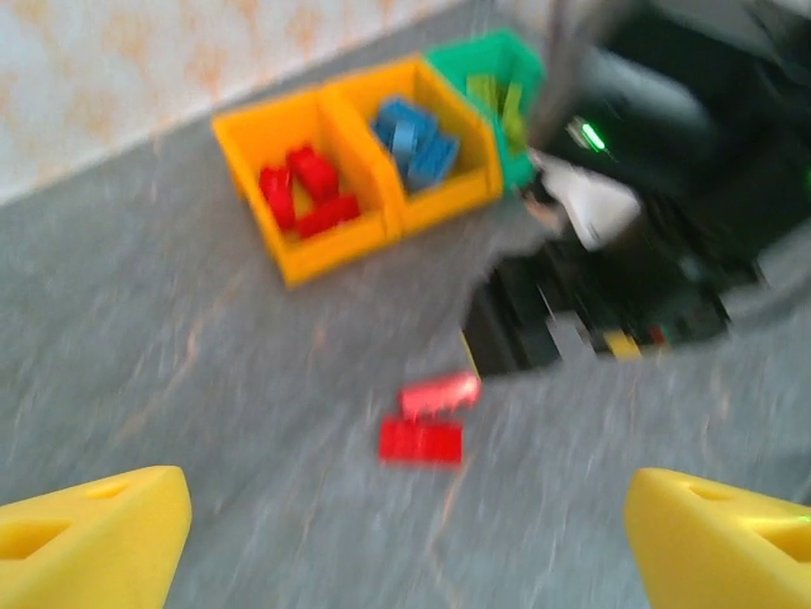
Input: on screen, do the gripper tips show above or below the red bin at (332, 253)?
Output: below
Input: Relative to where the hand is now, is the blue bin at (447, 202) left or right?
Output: right
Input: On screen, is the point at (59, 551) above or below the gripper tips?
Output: below
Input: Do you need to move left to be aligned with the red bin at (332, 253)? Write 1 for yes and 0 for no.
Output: 1
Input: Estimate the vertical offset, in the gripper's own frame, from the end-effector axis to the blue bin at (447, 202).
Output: 5.1 cm down
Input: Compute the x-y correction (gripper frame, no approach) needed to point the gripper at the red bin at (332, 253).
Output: 6.8 cm left; 8.4 cm down
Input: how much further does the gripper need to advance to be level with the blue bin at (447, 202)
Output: 42.0 cm
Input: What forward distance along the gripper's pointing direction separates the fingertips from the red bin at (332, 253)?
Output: 36.4 cm
